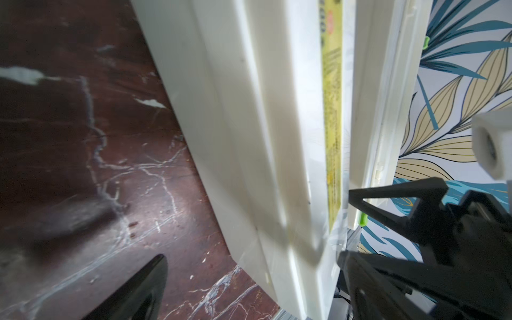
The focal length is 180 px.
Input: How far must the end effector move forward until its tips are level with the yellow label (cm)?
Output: 2.2 cm
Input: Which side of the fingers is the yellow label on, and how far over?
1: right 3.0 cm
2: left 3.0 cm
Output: 1
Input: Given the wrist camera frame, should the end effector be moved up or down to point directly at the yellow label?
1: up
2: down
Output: 1
